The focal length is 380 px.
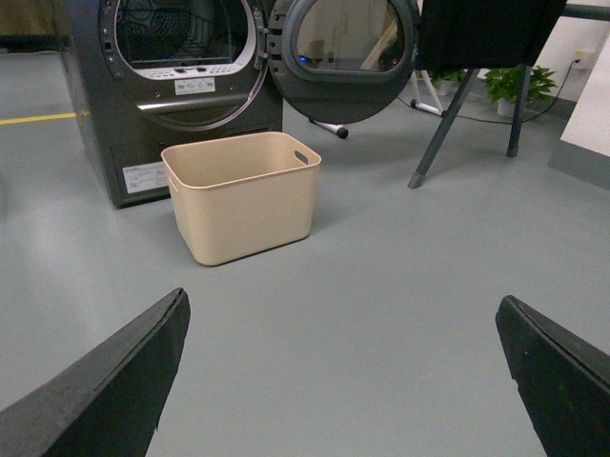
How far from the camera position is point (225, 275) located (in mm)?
977

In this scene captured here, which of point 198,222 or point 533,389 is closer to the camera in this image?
point 533,389

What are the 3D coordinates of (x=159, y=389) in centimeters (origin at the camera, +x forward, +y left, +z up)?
(8.6, 3.3, -3.5)

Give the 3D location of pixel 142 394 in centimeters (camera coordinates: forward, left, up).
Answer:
(7.8, 3.4, -3.3)

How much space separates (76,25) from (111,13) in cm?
8.9

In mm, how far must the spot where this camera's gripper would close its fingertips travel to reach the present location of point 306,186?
909

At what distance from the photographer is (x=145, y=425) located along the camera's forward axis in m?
0.08

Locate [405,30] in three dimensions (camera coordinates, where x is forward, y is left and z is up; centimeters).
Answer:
(121.3, -32.4, 65.3)

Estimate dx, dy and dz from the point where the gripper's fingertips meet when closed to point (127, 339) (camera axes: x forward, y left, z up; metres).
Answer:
(-0.024, 0.047, -0.003)

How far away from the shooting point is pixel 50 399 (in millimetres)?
62

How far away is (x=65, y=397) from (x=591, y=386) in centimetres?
9.4

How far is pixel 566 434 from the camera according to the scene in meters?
0.08

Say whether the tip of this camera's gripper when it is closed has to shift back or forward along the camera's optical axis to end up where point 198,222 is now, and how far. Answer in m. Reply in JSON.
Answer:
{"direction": "forward", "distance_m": 0.811}

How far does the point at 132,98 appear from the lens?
103.7cm

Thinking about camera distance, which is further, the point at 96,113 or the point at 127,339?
the point at 96,113

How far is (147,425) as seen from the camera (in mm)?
82

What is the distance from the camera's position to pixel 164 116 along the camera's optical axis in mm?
1095

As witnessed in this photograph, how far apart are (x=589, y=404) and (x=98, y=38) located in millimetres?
1160

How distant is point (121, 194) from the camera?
1145 millimetres

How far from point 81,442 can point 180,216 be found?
3.155 feet

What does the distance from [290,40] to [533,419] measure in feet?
3.83

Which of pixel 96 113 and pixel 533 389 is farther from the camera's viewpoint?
pixel 96 113

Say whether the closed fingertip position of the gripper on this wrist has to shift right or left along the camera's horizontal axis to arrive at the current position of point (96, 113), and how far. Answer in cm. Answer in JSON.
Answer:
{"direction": "left", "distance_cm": 56.9}

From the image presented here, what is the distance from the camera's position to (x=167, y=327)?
0.09 m

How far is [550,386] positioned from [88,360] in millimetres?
95
